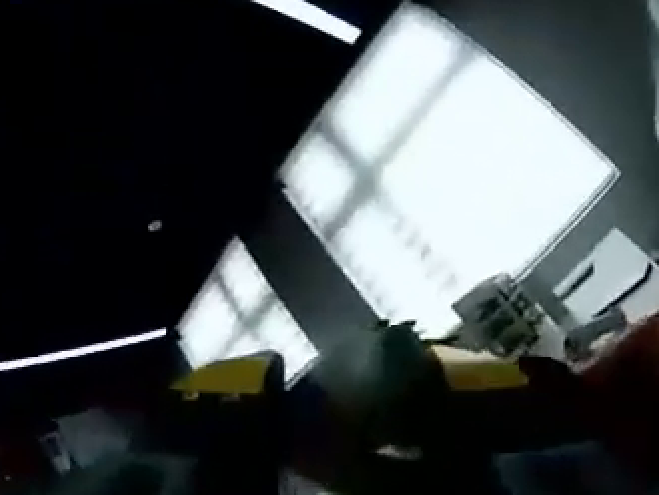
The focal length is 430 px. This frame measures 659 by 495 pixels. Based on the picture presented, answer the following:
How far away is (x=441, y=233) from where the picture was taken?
8.932 feet

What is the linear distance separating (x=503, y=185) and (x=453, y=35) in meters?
1.056

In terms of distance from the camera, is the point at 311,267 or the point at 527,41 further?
the point at 311,267

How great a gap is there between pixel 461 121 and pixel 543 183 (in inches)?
26.52

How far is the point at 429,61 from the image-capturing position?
101.96 inches

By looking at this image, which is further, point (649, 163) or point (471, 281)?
point (471, 281)

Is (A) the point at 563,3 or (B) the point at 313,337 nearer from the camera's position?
(A) the point at 563,3

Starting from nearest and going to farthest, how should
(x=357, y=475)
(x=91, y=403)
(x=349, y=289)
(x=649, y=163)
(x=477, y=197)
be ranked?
1. (x=357, y=475)
2. (x=649, y=163)
3. (x=477, y=197)
4. (x=349, y=289)
5. (x=91, y=403)

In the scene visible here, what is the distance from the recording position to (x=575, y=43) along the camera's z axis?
1963mm

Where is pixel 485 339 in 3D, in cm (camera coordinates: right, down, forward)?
(52.0, 32.5, 133.6)

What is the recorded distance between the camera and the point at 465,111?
250.6 centimetres

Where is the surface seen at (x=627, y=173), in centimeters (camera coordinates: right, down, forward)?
(169.4, -34.8, 192.8)

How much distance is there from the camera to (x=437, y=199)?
8.905 feet

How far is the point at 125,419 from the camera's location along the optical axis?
4.292 m

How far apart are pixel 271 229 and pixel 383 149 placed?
124.8 centimetres

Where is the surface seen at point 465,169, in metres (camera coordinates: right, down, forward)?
(0.876, -0.484, 2.568)

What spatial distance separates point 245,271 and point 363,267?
4.133ft

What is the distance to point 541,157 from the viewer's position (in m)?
2.256

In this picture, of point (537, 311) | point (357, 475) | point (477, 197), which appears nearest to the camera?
point (357, 475)

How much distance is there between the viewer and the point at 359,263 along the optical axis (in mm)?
3143

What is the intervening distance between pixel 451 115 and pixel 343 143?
34.52 inches

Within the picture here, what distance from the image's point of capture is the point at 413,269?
2877 millimetres

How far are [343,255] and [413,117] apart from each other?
45.68 inches
